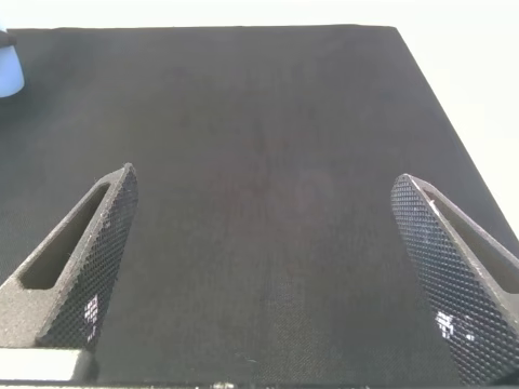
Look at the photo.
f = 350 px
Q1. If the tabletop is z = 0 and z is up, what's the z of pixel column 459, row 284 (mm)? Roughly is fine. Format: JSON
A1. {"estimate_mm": 205}

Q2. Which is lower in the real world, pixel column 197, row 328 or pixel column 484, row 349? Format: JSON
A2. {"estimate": "pixel column 197, row 328"}

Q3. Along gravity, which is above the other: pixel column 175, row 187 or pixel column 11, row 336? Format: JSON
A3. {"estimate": "pixel column 11, row 336"}

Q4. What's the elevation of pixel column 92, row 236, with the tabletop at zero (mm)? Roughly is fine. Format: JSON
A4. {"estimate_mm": 212}

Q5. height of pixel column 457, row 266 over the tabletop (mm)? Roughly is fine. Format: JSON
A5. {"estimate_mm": 207}

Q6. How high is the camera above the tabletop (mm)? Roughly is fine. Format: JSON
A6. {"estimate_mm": 292}

